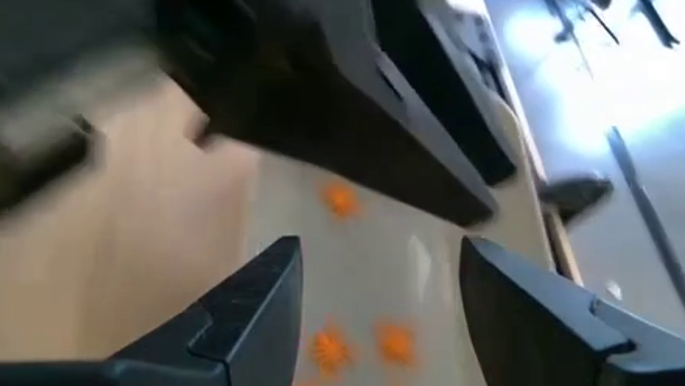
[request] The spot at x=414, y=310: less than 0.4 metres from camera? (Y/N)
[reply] Y
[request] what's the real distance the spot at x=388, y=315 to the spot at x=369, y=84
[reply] Approx. 0.189 metres
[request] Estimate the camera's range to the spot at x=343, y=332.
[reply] Approx. 0.267 metres
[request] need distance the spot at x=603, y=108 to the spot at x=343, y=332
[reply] Approx. 2.107 metres
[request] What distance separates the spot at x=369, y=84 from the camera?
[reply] Approx. 0.116 metres
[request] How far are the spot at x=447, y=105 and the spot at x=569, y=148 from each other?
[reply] Approx. 1.864 metres
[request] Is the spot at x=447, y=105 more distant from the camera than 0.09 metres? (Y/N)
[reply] Y
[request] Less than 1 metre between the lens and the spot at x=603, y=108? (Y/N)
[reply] N
